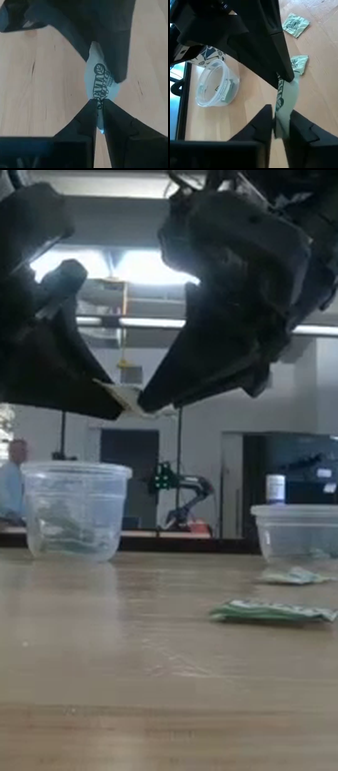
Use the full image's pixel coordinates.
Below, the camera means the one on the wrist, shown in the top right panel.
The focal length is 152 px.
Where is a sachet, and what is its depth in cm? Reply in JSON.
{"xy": [286, 99], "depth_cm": 9.7}
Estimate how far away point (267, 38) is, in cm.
9.5
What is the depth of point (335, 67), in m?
0.202
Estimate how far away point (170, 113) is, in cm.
293.1
